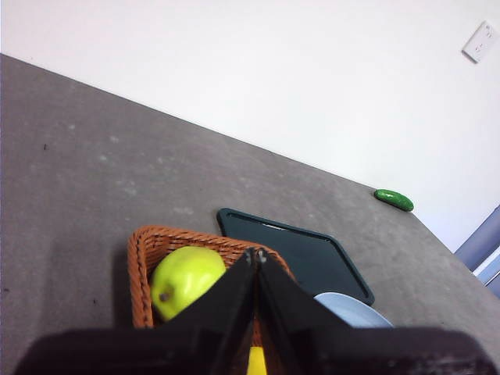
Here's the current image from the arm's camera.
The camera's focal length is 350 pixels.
### Please indicate whether the gripper jaws are to the right or left of the green apple in the image.
right

### Does the basket at pixel x=144, y=253 lie within 0.1 metres of the gripper's fingertips in a direct line?
nope

### Would a 0.28 metres advance along the gripper axis move the fingertips beyond the level of the green apple?
yep

### Which vertical direction, in this photo, should the gripper move to put distance between itself and the green apple?
up

